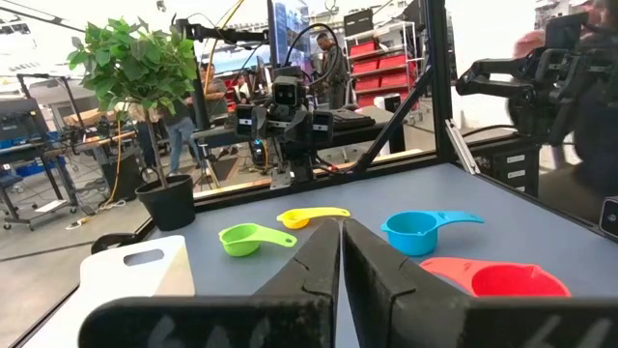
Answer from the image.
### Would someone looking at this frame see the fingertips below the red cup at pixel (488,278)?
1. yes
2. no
2

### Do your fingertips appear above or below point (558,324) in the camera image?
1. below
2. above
2

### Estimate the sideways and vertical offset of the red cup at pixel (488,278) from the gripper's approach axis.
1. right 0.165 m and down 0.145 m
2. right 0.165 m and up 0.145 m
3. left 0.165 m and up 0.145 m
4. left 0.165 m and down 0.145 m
1

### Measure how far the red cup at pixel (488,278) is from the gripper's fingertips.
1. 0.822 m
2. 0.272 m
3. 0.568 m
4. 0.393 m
2

